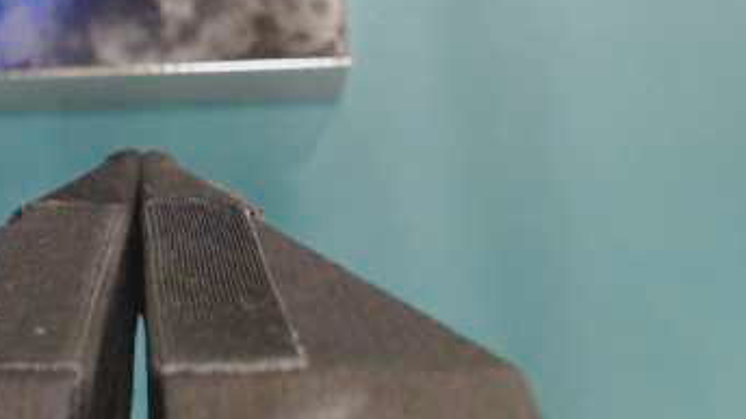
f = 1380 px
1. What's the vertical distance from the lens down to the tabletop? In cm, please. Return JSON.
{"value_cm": 30.6}
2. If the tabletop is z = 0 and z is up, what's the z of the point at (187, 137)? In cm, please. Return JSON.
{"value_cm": 0.0}
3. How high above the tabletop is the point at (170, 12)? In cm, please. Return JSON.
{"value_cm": 2.0}
